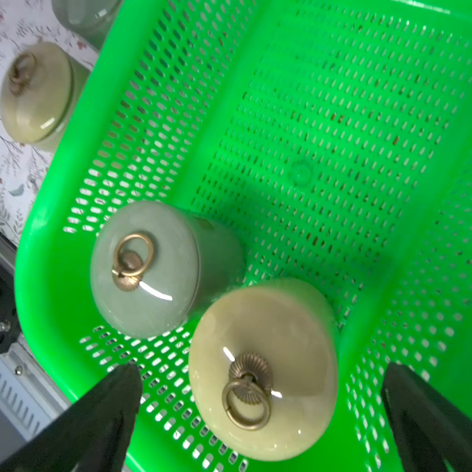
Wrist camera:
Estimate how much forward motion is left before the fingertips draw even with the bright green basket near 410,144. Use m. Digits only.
0.151
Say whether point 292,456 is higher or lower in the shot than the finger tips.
lower
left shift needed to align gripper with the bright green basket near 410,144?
no
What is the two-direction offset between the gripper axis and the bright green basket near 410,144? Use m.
right 0.115, then up 0.052
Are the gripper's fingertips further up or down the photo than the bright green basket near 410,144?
down
